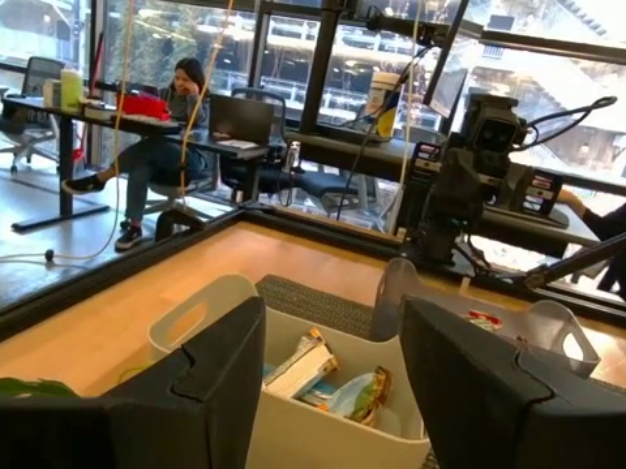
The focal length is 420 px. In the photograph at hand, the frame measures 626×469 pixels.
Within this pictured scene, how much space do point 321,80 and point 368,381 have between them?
0.976 meters

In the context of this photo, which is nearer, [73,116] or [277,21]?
[73,116]

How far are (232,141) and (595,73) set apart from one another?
8.830 feet

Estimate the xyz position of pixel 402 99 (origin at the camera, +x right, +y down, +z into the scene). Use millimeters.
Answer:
(286, -436, 1387)

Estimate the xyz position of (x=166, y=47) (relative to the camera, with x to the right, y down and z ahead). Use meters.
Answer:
(-1.256, -1.601, 3.526)

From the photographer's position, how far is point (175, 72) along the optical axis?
2.765 m

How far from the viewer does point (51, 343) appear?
36.1 cm

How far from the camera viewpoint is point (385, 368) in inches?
13.89

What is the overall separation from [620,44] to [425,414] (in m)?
3.922

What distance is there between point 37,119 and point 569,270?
4.166 metres

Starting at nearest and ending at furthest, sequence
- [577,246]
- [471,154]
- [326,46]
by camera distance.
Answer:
1. [471,154]
2. [577,246]
3. [326,46]

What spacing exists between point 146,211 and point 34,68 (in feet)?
6.677

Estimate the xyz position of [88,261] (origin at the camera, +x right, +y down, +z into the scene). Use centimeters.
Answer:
(-129.6, 15.3, 233.5)

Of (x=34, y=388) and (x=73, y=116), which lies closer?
(x=34, y=388)

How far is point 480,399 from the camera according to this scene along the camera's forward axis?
0.222ft

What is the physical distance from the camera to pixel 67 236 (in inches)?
101.19

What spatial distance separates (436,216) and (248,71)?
10.553ft

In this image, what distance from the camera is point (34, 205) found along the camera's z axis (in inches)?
115.40

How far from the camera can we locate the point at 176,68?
2.741 metres

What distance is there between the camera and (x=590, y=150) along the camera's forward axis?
328.6cm

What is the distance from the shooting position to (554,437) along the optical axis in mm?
52

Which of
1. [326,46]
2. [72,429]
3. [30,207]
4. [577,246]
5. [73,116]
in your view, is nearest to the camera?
[72,429]

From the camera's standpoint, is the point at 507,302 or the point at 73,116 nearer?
the point at 507,302
